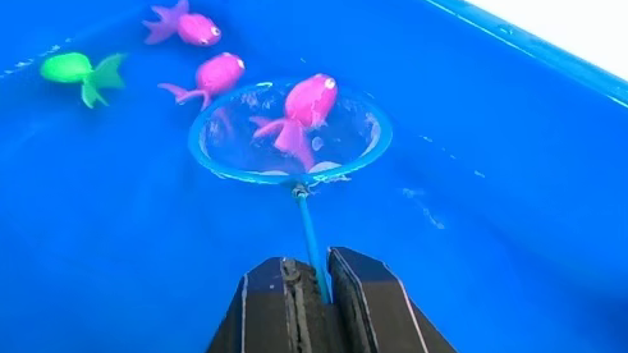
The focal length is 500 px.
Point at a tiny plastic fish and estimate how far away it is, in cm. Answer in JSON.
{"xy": [70, 68], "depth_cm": 22.2}
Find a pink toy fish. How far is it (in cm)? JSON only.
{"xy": [196, 30], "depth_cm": 24.2}
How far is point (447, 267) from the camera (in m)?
0.181
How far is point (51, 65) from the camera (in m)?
0.221
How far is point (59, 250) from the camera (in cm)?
18.4
